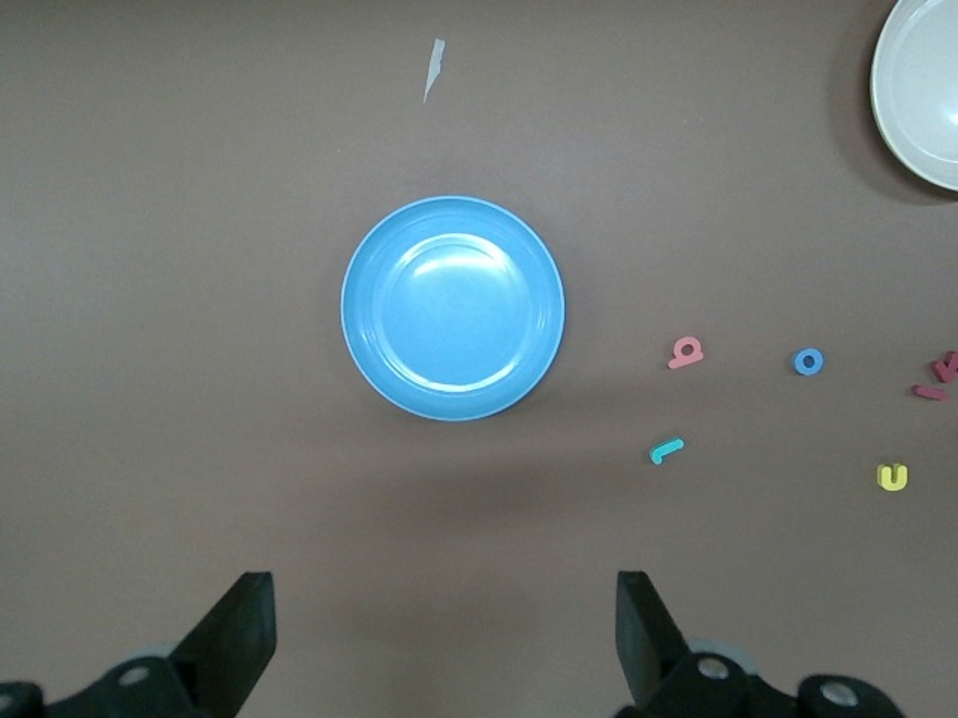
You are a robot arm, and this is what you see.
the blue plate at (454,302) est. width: 19.6 cm
